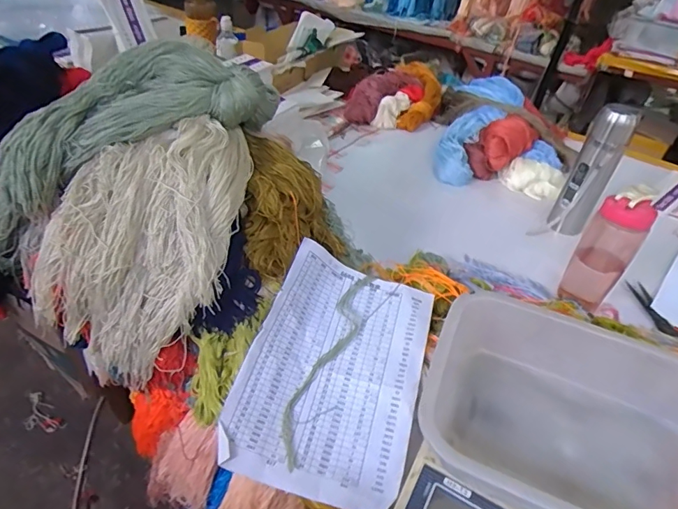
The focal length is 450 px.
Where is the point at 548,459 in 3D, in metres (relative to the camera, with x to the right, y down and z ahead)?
(0.197, 0.194, 0.446)

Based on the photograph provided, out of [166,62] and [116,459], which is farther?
[116,459]

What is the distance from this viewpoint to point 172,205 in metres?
0.498

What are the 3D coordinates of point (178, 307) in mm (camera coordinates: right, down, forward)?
(-185, 60, 507)

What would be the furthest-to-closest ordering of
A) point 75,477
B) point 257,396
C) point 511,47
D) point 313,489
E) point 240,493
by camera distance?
point 511,47
point 75,477
point 240,493
point 257,396
point 313,489

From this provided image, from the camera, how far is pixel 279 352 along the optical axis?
55.0 cm

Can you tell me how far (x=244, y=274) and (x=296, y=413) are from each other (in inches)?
6.78

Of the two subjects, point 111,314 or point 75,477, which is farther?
point 75,477

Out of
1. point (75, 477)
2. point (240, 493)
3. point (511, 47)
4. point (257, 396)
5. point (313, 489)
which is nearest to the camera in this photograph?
point (313, 489)

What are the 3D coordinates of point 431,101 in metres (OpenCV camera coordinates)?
(0.247, -0.413, 1.242)

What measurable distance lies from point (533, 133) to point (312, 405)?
2.683 ft

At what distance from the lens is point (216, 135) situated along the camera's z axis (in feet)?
1.727

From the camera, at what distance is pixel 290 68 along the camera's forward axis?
1.178m

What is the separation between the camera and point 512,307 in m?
0.482

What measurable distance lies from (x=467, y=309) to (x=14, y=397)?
1.285m

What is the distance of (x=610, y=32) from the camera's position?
2.028m

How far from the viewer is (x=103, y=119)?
0.507 meters

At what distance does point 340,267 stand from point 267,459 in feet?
0.850

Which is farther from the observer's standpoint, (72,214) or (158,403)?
(158,403)

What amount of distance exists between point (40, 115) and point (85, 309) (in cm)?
22.8

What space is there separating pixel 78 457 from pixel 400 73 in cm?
129.1

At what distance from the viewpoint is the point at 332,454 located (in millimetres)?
493

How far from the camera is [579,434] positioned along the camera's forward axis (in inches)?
18.38
